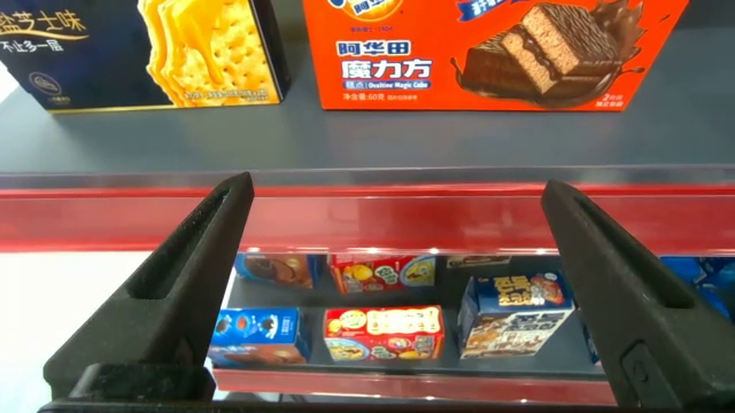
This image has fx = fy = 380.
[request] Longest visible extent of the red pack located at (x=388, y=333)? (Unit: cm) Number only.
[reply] 14.9
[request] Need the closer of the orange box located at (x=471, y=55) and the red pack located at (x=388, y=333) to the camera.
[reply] orange box
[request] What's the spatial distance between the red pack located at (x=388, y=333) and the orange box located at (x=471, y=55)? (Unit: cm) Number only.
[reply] 35.3
